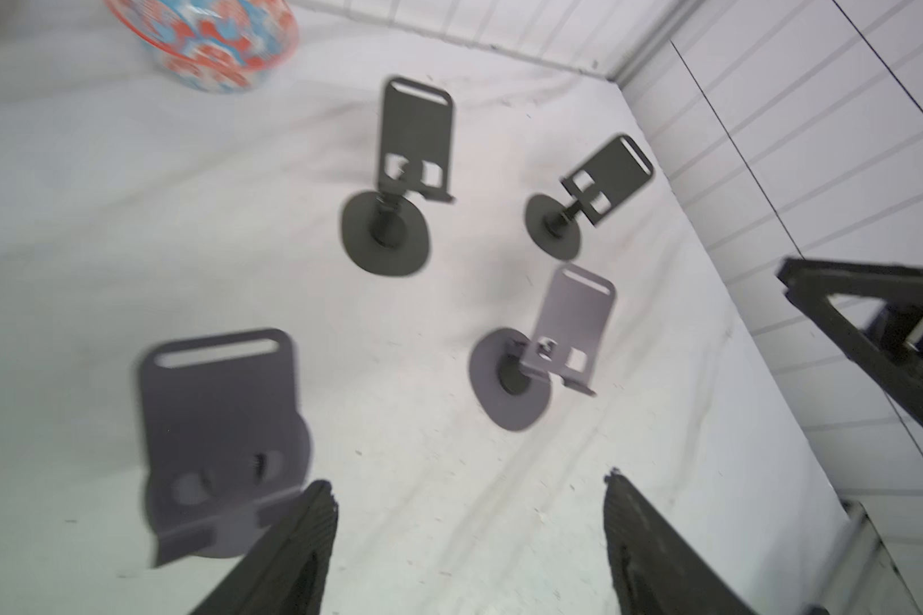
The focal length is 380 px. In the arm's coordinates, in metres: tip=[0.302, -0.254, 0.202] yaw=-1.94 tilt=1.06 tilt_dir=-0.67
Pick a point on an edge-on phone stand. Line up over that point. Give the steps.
Edge-on phone stand: at (383, 223)
Going straight down, the gripper lands at: (314, 503)
Offset right in the image ~ 0.022 m
Offset up in the image ~ 0.204 m
Image right, in the arm's axes = (cos(yaw), sin(yaw)) = (cos(-1.94), sin(-1.94)) = (-0.361, -0.933)
Image up, in the arm's axes = (-sin(yaw), cos(yaw)) = (0.933, -0.361)
Move = offset right * image right + offset up * image up = 0.022 * (-0.361, -0.933) + 0.204 * (0.933, -0.361) = (0.182, -0.094) m
New position = tip + move = (0.302, -0.254) + (0.182, -0.094) = (0.484, -0.348) m
Distance to move = sqrt(0.182**2 + (-0.094)**2) = 0.205 m
Lined up before moving (within 0.02 m)? 0.205 >= 0.02, so no
